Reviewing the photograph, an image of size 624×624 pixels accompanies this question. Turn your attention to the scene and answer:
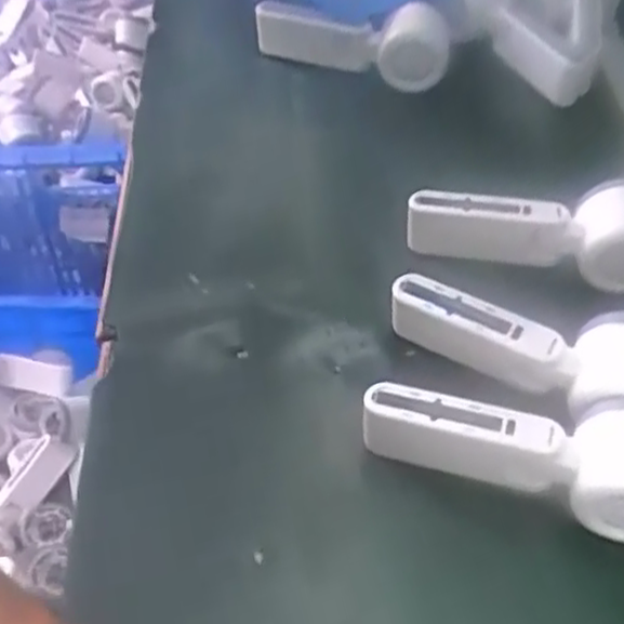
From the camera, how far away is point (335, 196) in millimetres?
670

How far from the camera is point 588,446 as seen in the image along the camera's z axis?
15.31 inches

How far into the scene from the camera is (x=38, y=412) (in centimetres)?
89.5

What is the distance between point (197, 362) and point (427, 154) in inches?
13.42

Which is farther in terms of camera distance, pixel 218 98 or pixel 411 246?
pixel 218 98

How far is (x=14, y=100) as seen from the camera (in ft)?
3.45

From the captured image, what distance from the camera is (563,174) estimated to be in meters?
0.76

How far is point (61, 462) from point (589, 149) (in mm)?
625

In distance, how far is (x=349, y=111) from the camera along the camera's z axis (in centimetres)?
65.7

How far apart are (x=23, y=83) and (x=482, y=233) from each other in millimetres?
756

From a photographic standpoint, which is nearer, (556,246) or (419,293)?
(419,293)

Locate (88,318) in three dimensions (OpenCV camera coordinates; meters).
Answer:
(-0.249, 0.008, 0.898)

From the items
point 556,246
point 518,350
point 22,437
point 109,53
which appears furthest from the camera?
point 109,53

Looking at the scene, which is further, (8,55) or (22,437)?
(8,55)

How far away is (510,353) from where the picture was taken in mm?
429

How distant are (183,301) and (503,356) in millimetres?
199

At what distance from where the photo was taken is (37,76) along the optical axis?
1.03 meters

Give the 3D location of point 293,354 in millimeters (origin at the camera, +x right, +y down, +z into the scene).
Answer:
(-11, 25, 473)

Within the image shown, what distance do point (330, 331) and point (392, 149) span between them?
26.4 cm

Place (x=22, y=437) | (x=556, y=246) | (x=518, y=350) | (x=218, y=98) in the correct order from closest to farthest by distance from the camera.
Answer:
(x=518, y=350) → (x=556, y=246) → (x=218, y=98) → (x=22, y=437)

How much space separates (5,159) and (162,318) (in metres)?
0.60

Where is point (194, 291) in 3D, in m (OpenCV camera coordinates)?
(-0.074, -0.013, 0.502)

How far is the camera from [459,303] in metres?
0.44
